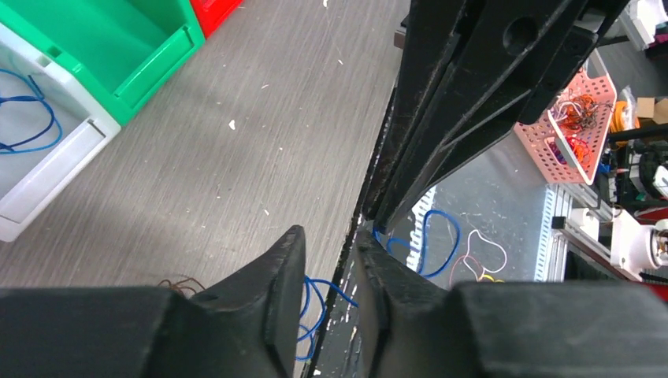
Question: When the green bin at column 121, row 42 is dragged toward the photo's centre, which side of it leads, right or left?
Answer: Right.

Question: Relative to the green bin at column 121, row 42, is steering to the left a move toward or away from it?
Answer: Toward.

